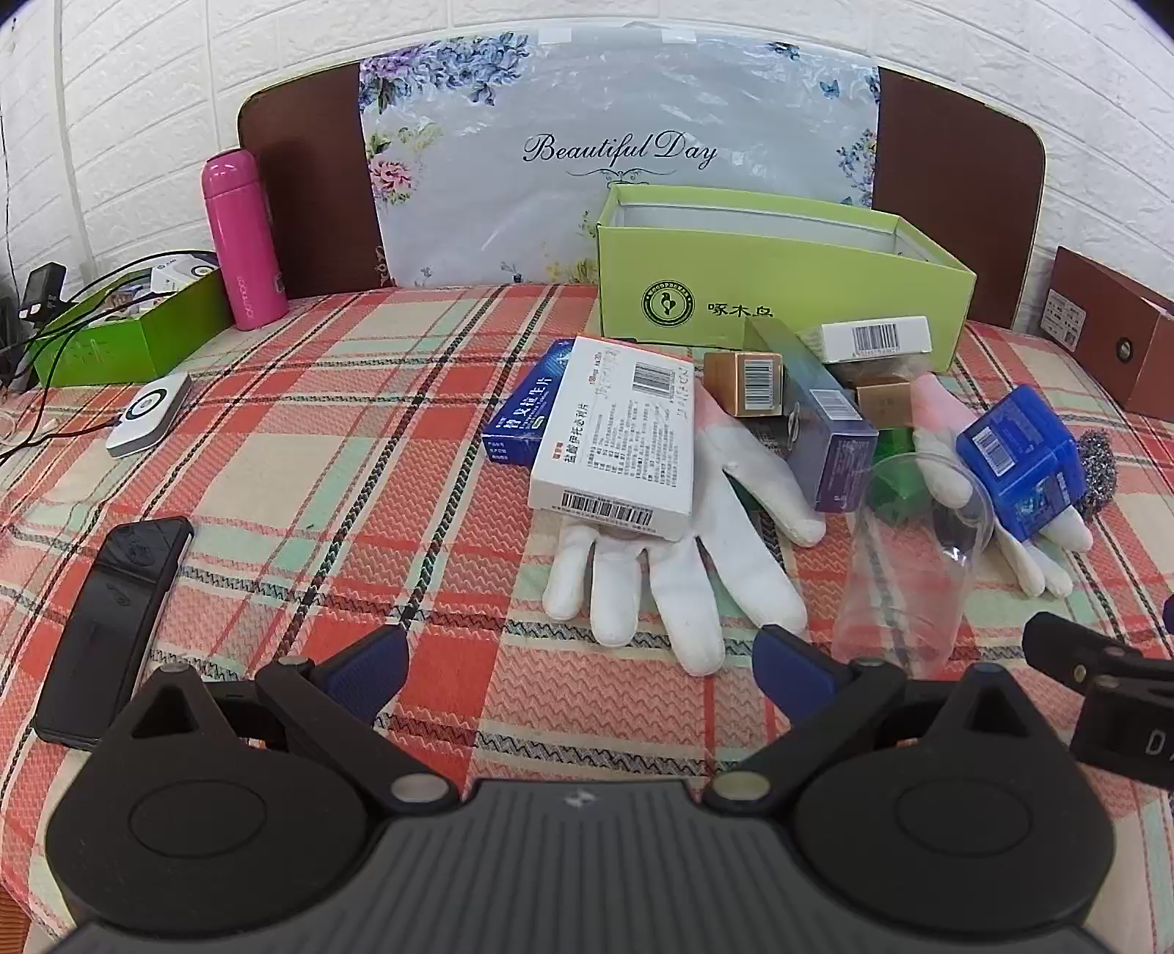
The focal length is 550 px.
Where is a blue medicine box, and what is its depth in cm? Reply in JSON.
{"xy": [526, 412], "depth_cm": 28.8}
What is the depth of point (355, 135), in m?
0.42
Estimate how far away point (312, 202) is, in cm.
46.8
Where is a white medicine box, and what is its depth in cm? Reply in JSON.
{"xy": [620, 431], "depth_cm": 23.9}
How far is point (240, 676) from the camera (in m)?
0.19
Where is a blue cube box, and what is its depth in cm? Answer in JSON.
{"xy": [1023, 455], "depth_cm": 20.3}
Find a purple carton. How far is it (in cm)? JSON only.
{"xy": [823, 427], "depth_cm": 20.1}
